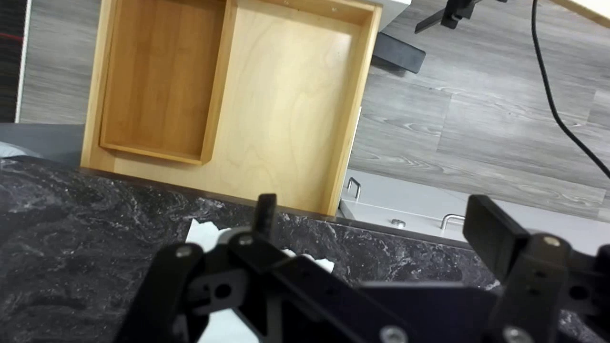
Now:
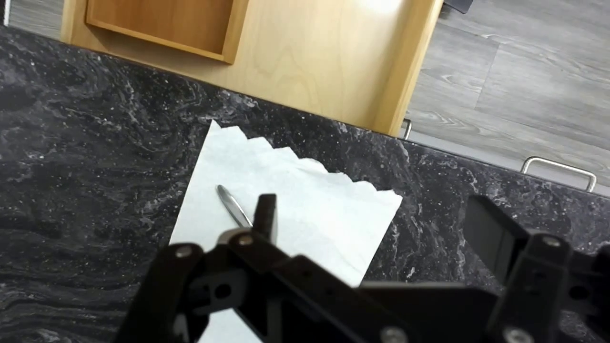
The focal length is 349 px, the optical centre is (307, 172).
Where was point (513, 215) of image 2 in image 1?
[418, 269]
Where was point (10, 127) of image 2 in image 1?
[50, 233]
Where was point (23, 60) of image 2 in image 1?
[60, 188]
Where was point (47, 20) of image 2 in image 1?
[56, 100]
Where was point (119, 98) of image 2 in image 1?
[127, 208]
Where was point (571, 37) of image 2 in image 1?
[514, 85]
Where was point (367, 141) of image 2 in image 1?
[304, 225]
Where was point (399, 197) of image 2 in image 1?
[332, 263]
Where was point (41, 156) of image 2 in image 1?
[72, 252]
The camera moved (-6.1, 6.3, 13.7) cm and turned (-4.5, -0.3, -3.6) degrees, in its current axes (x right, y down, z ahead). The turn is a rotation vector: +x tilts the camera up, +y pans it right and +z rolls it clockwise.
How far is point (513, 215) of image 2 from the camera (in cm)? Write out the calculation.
Match in image 1: (418, 269)
Lens distortion: small
Corrected for the turn = (418, 269) rotated by (4.5, 0.3, 3.6) degrees = (413, 247)
Parallax in x = 413 − 513 = -100 px
Pixels from centre = 413 − 307 = 106 px
Depth = (focal length × move right − pixels from centre × move ahead) ÷ parallax = (349 × (-6.1) − 106 × 13.7) ÷ (-100) = (-2128.9 − 1452.2) ÷ (-100) = -3581.1 ÷ (-100) = 35.8 cm
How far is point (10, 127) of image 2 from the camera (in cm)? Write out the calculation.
Match in image 1: (50, 233)
Lens distortion: small
Corrected for the turn = (50, 233) rotated by (4.5, 0.3, 3.6) degrees = (53, 189)
Parallax in y = 189 − 127 = 62 px
Pixels from centre = 189 − 172 = 17 px
Depth = (focal length × move down − pixels from centre × move ahead) ÷ parallax = (349 × 6.3 − 17 × 13.7) ÷ 62 = (2198.7 − 232.9) ÷ 62 = 1965.8 ÷ 62 = 31.7 cm
